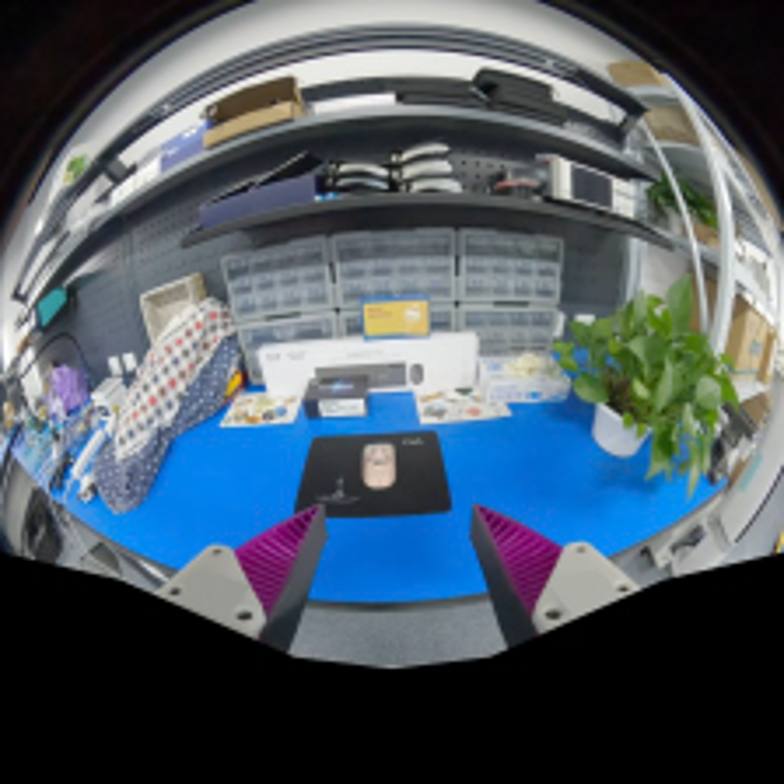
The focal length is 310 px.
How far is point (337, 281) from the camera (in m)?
0.687
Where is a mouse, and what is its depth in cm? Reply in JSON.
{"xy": [379, 467], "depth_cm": 52.3}
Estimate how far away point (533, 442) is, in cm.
57.6
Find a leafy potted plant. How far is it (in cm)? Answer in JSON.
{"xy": [645, 372], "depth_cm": 39.3}
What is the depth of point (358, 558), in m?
0.399
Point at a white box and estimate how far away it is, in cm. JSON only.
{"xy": [442, 362], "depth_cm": 72.6}
